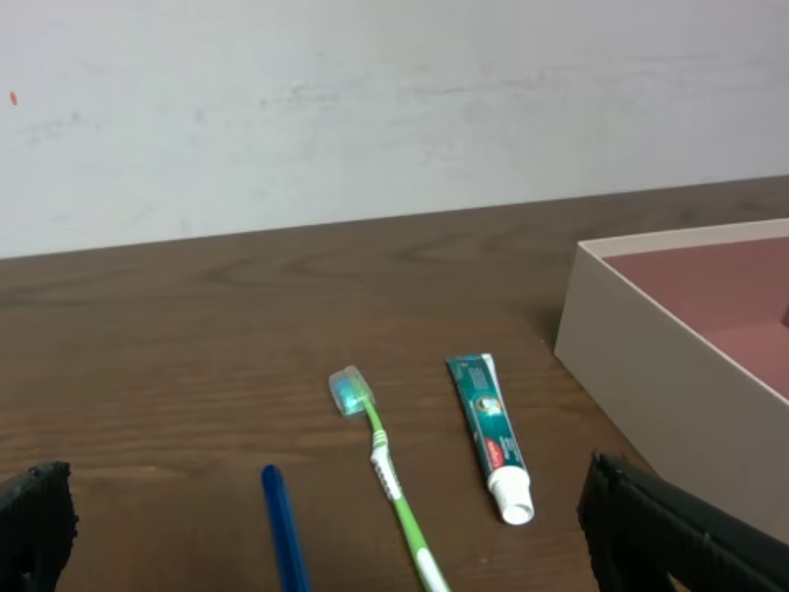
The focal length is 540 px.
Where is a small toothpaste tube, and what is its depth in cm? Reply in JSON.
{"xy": [470, 369], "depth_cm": 36.6}
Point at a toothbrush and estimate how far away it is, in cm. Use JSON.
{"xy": [350, 392], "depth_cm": 36.1}
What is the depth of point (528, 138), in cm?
61.8
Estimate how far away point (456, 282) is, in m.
0.503
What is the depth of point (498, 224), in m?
0.608
